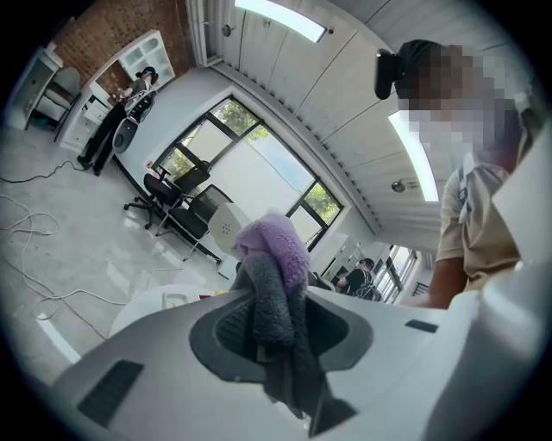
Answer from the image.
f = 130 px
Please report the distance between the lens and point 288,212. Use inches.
about 103.2 in
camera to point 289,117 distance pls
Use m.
about 2.103 m
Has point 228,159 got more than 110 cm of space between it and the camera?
yes
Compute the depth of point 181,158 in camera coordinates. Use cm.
about 210.5 cm
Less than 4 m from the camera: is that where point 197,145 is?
yes
